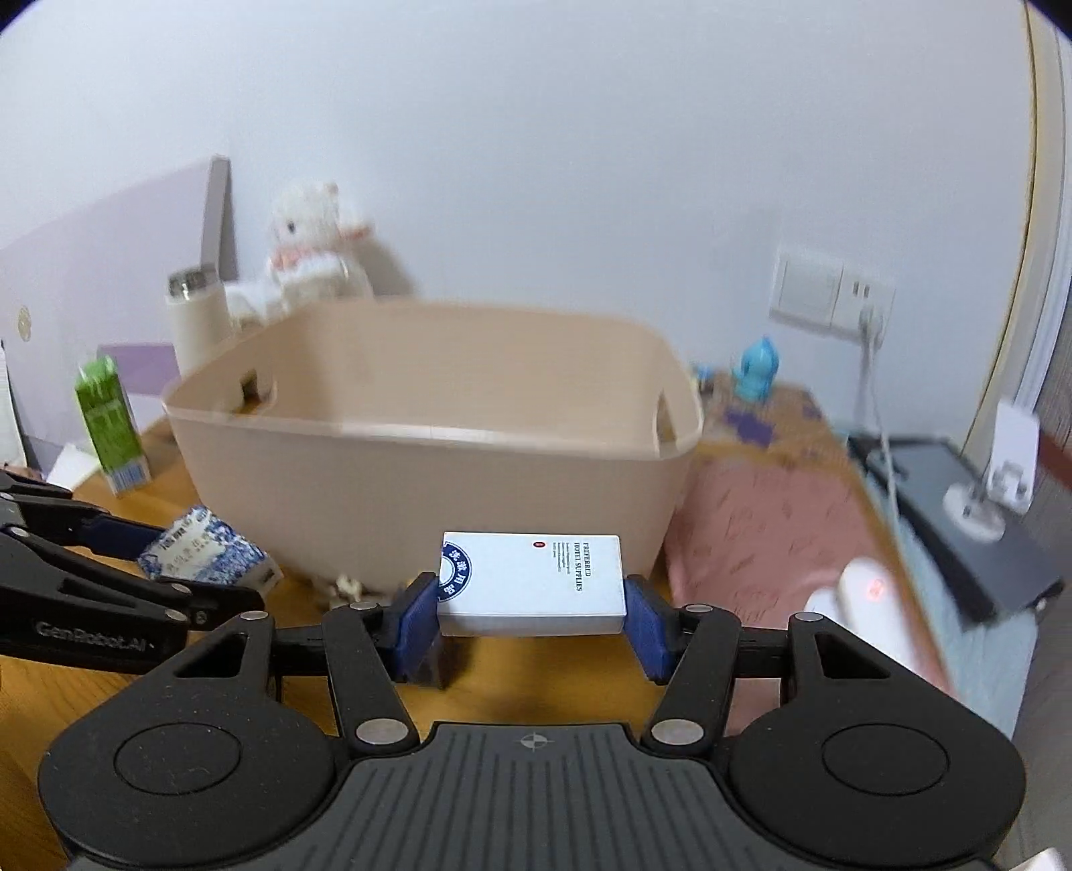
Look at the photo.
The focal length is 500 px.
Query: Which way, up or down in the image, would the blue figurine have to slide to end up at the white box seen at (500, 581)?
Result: down
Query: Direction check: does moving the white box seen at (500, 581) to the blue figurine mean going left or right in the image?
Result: right
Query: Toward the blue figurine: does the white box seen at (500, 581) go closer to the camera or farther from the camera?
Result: farther
